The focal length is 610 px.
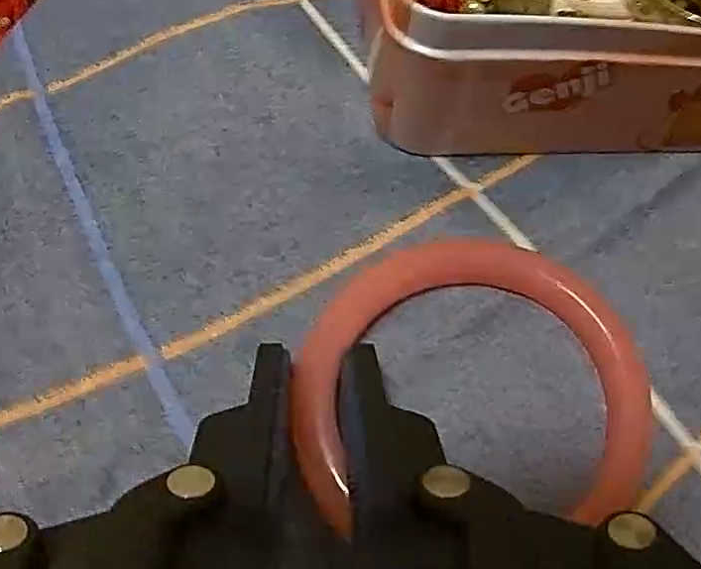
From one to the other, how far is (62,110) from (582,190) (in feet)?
0.481

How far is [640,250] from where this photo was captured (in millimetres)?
149

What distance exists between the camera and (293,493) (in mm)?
116

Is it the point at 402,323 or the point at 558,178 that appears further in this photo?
the point at 558,178

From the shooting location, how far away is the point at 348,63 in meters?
0.174

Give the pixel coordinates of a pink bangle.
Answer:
(552, 286)

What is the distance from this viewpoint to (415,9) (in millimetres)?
122

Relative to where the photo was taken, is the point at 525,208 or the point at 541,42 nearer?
the point at 541,42

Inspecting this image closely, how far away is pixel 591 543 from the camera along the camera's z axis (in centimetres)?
7.3

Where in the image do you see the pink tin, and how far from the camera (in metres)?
(602,98), 0.144 metres

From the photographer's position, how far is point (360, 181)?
15.5 centimetres

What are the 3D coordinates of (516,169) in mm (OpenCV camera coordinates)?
(46, -31, 161)

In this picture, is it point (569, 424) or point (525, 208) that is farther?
point (525, 208)

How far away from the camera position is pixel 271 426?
0.310 feet

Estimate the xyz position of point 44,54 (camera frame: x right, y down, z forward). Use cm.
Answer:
(-9.5, -6.9, 16.2)

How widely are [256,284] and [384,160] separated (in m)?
0.049

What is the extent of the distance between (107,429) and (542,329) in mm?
98

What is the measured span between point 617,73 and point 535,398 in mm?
82

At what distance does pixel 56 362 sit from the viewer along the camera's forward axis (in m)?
0.122
